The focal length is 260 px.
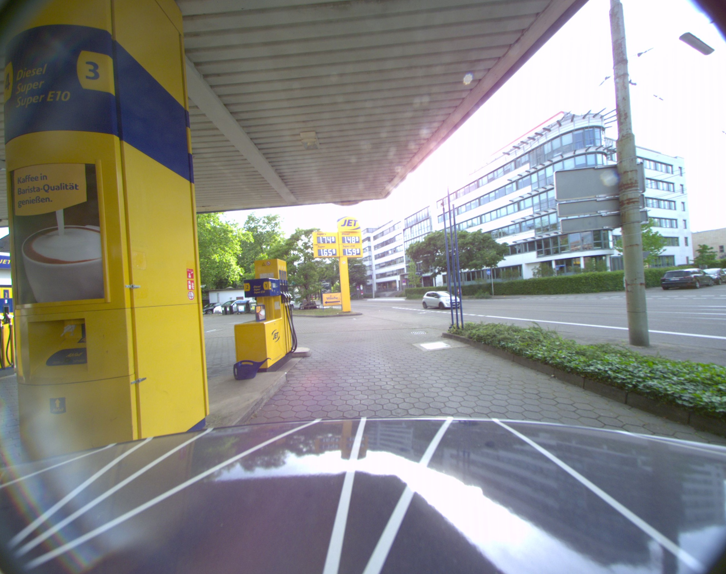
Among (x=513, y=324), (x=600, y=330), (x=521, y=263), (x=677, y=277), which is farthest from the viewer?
(x=521, y=263)

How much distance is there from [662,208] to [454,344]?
59650 mm

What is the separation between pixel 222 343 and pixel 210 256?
2808 cm

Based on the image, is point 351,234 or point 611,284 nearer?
point 351,234

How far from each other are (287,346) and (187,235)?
148 inches

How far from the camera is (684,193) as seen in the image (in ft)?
149

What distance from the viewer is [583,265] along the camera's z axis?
31.0 metres

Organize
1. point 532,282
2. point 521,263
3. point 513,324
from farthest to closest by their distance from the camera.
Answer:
point 521,263 > point 532,282 > point 513,324

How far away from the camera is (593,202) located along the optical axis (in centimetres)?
626

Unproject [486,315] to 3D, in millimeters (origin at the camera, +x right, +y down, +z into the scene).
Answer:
(7349, 1698, 15077)

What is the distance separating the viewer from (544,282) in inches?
1051

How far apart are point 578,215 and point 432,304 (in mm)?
14854

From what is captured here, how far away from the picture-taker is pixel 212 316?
89.9 feet

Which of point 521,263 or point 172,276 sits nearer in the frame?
point 172,276

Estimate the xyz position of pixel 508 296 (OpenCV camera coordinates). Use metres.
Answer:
(16.68, 1.11, 29.21)

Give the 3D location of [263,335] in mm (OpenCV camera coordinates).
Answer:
(-1786, 872, 4601)

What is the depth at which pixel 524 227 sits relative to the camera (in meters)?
37.0

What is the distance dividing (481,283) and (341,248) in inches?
1143

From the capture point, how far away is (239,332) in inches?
189

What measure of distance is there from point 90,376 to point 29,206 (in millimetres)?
1228

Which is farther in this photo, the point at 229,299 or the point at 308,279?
the point at 229,299

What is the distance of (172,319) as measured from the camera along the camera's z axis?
2439 mm

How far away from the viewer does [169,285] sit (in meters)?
2.44
